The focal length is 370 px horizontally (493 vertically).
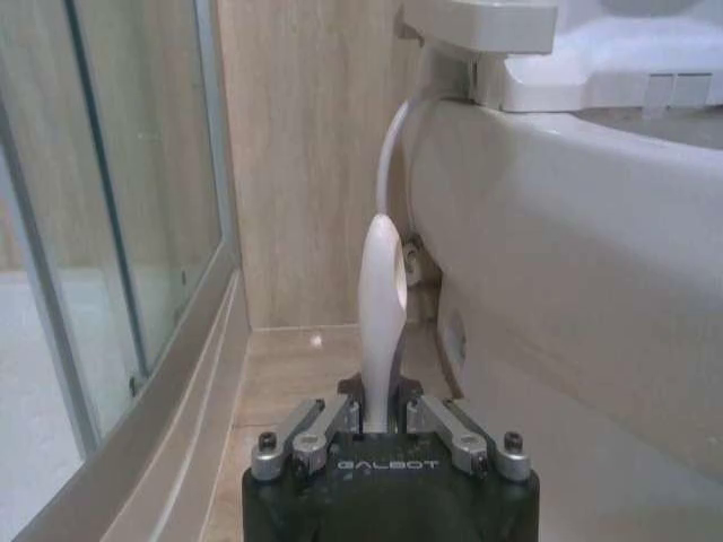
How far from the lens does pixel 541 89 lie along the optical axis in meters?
0.372

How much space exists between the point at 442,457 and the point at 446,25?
11.74 inches

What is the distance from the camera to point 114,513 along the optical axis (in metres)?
0.359

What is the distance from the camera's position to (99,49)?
388mm

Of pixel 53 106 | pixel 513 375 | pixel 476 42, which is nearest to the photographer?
pixel 476 42

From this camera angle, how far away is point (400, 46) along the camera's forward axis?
73.3cm

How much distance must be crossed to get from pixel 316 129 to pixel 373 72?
144 mm

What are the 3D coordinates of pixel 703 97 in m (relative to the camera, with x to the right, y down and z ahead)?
(0.372, -0.146, 0.397)

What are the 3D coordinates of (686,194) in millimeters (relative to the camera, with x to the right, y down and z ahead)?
(206, -39, 230)

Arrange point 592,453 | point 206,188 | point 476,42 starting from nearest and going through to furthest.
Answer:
point 476,42
point 592,453
point 206,188

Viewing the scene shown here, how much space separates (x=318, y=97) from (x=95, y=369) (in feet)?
1.777

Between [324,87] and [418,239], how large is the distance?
0.995 ft

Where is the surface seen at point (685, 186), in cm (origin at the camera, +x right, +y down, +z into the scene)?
(20.5, -4.2, 23.0)

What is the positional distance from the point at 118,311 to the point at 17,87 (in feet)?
0.588

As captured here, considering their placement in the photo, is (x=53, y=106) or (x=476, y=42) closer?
(x=476, y=42)

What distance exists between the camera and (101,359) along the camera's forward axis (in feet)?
1.207

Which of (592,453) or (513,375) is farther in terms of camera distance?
(513,375)

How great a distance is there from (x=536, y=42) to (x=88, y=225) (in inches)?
16.94

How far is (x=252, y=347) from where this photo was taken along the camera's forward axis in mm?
825

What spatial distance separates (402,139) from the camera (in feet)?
2.163

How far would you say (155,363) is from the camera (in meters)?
0.455

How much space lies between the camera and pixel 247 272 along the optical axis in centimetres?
82.1

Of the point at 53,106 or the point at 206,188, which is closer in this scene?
the point at 53,106
